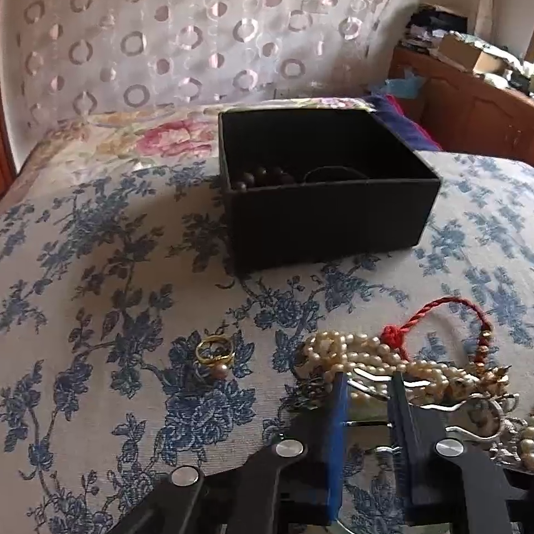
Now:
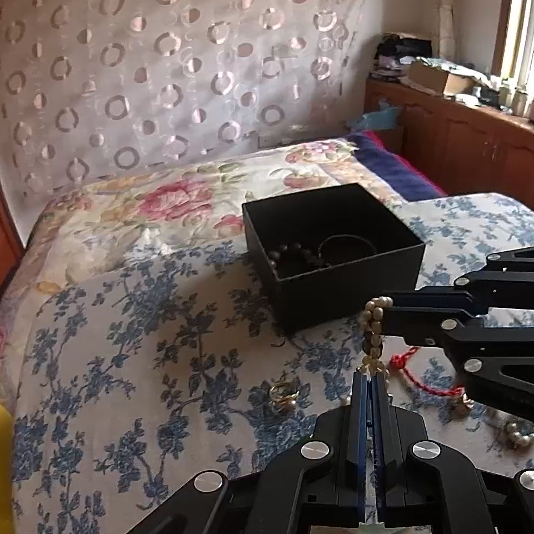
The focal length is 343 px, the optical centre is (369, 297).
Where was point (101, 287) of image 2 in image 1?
[51, 203]
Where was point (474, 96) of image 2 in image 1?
[504, 78]
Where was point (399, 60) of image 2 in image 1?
[431, 32]
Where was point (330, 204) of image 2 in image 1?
[327, 127]
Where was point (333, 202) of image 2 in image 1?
[331, 126]
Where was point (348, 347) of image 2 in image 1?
[317, 301]
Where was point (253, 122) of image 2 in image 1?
[271, 73]
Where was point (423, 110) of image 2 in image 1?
[449, 84]
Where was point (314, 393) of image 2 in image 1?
[257, 358]
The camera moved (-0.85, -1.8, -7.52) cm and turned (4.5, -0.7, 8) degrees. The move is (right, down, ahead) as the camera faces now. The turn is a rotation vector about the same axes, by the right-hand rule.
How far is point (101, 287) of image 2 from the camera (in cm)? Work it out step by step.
Match in image 1: (51, 203)
Lens distortion: too large to triangulate
Estimated depth ≈ 28.2 cm
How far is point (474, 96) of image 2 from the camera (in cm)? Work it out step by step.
Match in image 1: (504, 78)
Lens distortion: too large to triangulate
Estimated depth ≈ 157.8 cm
